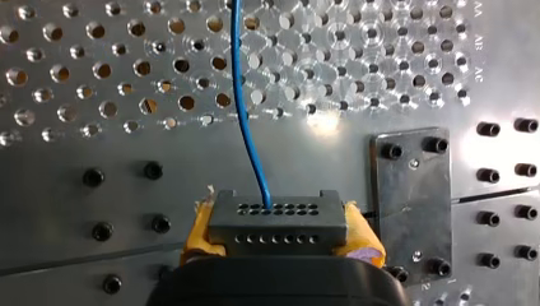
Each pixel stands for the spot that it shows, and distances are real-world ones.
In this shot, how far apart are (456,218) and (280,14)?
173 millimetres

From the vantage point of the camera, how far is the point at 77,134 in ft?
0.656

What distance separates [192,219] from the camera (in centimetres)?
21.9

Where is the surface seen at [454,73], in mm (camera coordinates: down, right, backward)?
(-56, 114, -241)

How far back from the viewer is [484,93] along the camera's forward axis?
24.7 cm

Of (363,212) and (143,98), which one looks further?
(363,212)

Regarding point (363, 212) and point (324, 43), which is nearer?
point (324, 43)

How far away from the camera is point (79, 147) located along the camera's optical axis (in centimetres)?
20.1

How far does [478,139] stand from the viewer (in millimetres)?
251

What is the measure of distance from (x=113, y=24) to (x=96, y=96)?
0.123 ft

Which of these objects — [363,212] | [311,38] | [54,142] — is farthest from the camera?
[363,212]

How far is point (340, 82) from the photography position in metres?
0.226

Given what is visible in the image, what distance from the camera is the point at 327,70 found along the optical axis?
0.223 meters

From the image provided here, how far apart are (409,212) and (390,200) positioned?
1.6 centimetres

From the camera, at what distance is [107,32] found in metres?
0.196

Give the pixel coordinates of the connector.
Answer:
(274, 221)

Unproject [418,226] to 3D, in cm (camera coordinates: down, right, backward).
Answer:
(4.0, 9.3, -24.5)

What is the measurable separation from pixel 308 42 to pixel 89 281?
0.591ft
